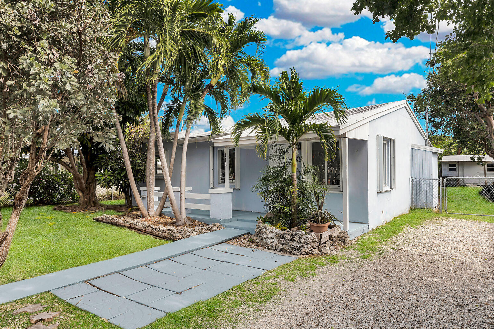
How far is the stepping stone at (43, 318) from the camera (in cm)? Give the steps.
Endpoints: (30, 319), (59, 315)
Actual size ≈ 34.0 cm
Size in the image = √((59 - 30)² + (319 - 315)²) = 29 px
Focal length ≈ 330 px
Depth = focal length · actual size / size in the image = 330 · 34.0 / 29 = 386.9 cm
